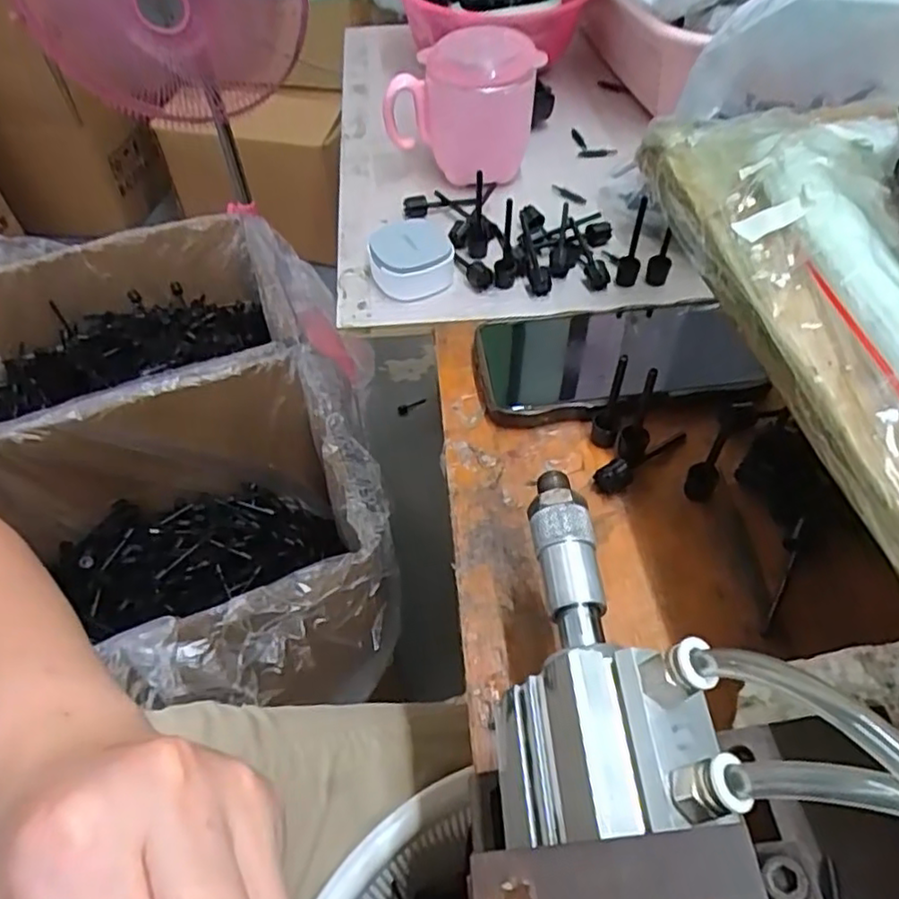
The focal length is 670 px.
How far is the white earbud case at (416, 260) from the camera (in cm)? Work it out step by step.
Edge pixels: (368, 260), (454, 260)
Actual size ≈ 5.9 cm
Size in the image = 454 − 368 = 86 px
Depth = focal length × actual size ÷ size in the image = 670 × 5.9 ÷ 86 = 46.0 cm
